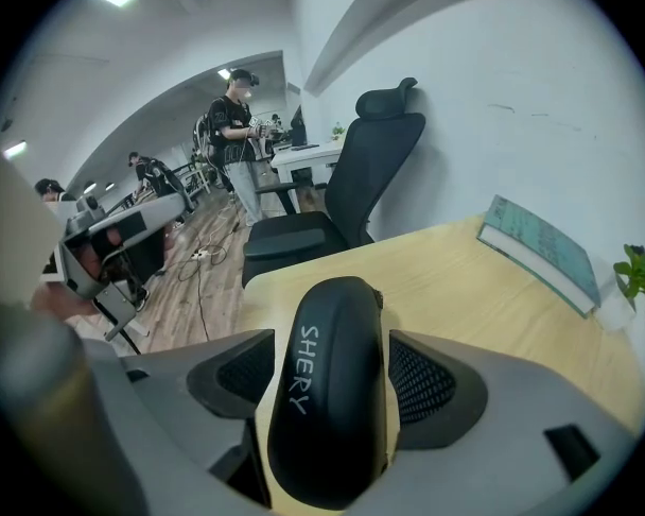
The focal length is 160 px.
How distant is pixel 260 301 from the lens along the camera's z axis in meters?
0.194

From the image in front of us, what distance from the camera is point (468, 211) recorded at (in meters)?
0.398

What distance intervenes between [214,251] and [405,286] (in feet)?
6.636

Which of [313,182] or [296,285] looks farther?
[313,182]

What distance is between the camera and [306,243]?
42.3cm

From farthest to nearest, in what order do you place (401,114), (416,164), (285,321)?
(416,164)
(401,114)
(285,321)

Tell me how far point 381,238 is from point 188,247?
7.821 feet

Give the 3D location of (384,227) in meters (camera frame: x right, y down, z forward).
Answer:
(0.409, -0.199, 1.003)

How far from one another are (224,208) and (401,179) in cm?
298.0

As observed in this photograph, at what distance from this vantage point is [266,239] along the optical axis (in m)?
0.435

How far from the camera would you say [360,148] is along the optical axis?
0.626 metres

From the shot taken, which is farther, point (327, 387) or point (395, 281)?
point (395, 281)

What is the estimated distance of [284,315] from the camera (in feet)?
0.579

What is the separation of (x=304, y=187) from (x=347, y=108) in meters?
1.771

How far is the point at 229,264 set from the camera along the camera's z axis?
146.4 centimetres

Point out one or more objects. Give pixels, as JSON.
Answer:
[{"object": "black case", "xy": [329, 408]}]

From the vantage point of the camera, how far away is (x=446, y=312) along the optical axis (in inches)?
5.67

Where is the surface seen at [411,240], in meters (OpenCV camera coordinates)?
(0.135, -0.026, 0.224)
